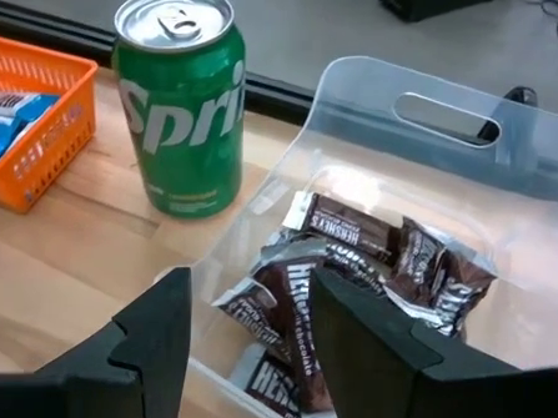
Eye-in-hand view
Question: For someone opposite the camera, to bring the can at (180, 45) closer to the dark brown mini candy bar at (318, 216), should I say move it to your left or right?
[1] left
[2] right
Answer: [1] left

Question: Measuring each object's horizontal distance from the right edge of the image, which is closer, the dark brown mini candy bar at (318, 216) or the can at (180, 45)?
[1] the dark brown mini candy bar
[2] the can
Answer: [1] the dark brown mini candy bar

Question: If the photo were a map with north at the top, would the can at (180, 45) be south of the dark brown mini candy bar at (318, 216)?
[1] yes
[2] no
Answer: [2] no

